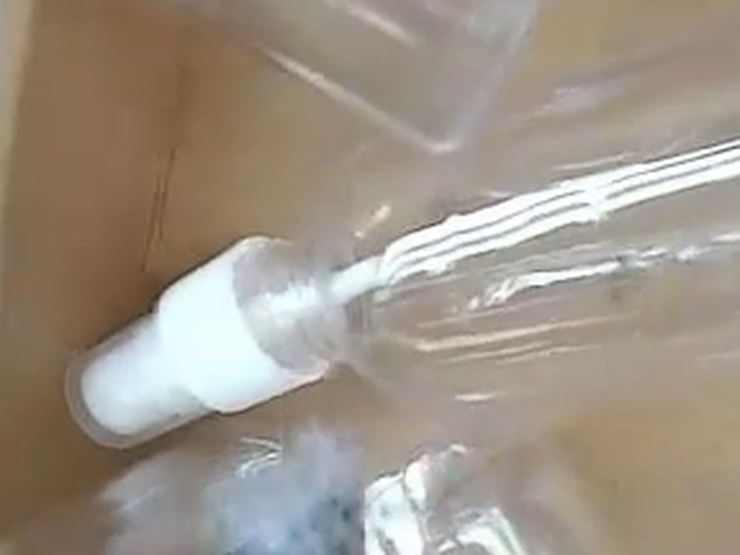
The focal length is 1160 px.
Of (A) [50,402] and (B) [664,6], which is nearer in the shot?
(B) [664,6]

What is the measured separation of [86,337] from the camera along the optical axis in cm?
18.9

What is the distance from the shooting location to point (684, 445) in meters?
0.169

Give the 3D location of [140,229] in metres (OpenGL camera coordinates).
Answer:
(-0.038, 0.008, -0.192)

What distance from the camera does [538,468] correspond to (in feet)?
0.581

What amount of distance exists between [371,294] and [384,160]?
0.020 m

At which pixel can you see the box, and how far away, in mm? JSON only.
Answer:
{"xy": [75, 124], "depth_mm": 172}

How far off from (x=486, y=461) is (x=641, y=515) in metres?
0.025

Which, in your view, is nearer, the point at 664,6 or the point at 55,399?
the point at 664,6

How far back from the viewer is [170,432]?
0.195 metres

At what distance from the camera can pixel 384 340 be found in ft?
0.579

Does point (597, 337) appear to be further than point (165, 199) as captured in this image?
No

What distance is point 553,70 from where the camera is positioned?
16.4 cm

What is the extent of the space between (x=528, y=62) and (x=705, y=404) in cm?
5.5

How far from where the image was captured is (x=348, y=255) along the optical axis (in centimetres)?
17.6

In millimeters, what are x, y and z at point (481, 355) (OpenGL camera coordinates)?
(17, -12, -174)

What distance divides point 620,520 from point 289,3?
92 mm

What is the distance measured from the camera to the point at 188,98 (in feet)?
0.611
